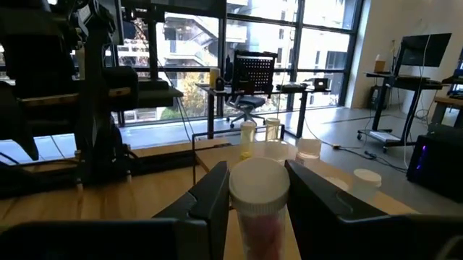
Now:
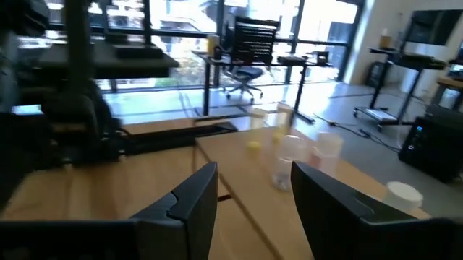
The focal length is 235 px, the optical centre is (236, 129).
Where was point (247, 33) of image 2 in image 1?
[247, 65]
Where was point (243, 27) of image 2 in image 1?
[242, 60]
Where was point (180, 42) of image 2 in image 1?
[185, 77]
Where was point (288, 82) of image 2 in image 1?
[290, 110]
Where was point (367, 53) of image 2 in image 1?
[364, 77]
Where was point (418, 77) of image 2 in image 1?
[417, 98]
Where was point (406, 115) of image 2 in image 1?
[410, 135]
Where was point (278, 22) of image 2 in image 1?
[277, 54]
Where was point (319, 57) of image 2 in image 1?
[317, 83]
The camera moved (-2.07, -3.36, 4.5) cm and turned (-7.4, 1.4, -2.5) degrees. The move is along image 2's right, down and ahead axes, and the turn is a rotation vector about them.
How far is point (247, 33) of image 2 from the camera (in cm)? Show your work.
In image 1: (247, 65)
Lens distortion: small
With the camera's turn undone = (247, 65) rotated by (7.4, -1.4, 2.5) degrees = (245, 32)
Shift in x = 245 - 247 = -2 px, too small to triangulate
Depth by eye ~ 221.5 cm
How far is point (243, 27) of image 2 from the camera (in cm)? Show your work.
In image 1: (242, 60)
Lens distortion: small
With the camera's turn undone = (242, 60) rotated by (7.4, -1.4, 2.5) degrees = (240, 26)
Shift in x = 240 - 243 = -3 px, too small to triangulate
Depth by eye ~ 217.1 cm
